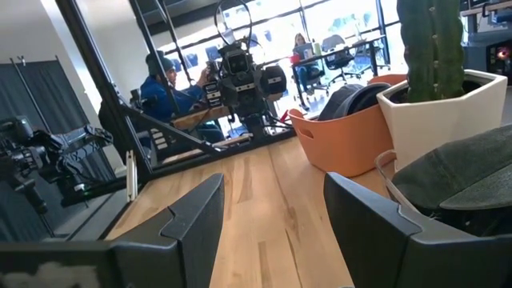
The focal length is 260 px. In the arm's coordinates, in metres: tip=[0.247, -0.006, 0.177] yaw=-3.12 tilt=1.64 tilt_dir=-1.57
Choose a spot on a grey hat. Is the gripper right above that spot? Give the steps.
Grey hat: at (458, 179)
Going straight down, the gripper lands: below the image
Gap right in the image ≈ 0.137 m
Gap up in the image ≈ 0.098 m
Image right, in the arm's axes = (cos(yaw), sin(yaw)) = (cos(-3.12), sin(-3.12)) = (-1.000, -0.022)
Image up, in the arm's axes = (-sin(yaw), cos(yaw)) = (0.022, -1.000)
Move = gap right * image right + gap up * image up = 0.137 * (-1.000, -0.022) + 0.098 * (0.022, -1.000) = (-0.135, -0.101) m
Target = tip + move = (0.247, -0.006) + (-0.135, -0.101) = (0.112, -0.107) m
Distance to move = sqrt((-0.135)^2 + (-0.101)^2) = 0.169 m
Lined up (within 0.02 m)? 0.169 >= 0.02, so no
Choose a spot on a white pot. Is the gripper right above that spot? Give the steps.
White pot: at (430, 123)
Going straight down, the gripper lands: below the image
Gap right in the image ≈ 0.190 m
Gap up in the image ≈ 0.213 m
Image right, in the arm's axes = (cos(yaw), sin(yaw)) = (cos(-3.12), sin(-3.12)) = (-1.000, -0.022)
Image up, in the arm's axes = (-sin(yaw), cos(yaw)) = (0.022, -1.000)
Move = gap right * image right + gap up * image up = 0.190 * (-1.000, -0.022) + 0.213 * (0.022, -1.000) = (-0.185, -0.217) m
Target = tip + move = (0.247, -0.006) + (-0.185, -0.217) = (0.062, -0.223) m
Distance to move = sqrt((-0.185)^2 + (-0.217)^2) = 0.285 m
Lined up (within 0.02 m)? 0.285 >= 0.02, so no
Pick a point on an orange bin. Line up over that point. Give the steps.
Orange bin: at (344, 142)
Going straight down, the gripper lands: below the image
Gap right in the image ≈ 0.110 m
Gap up in the image ≈ 0.330 m
Image right, in the arm's axes = (cos(yaw), sin(yaw)) = (cos(-3.12), sin(-3.12)) = (-1.000, -0.022)
Image up, in the arm's axes = (-sin(yaw), cos(yaw)) = (0.022, -1.000)
Move = gap right * image right + gap up * image up = 0.110 * (-1.000, -0.022) + 0.330 * (0.022, -1.000) = (-0.103, -0.332) m
Target = tip + move = (0.247, -0.006) + (-0.103, -0.332) = (0.144, -0.338) m
Distance to move = sqrt((-0.103)^2 + (-0.332)^2) = 0.348 m
Lined up before the move (within 0.02 m)? 0.348 >= 0.02, so no
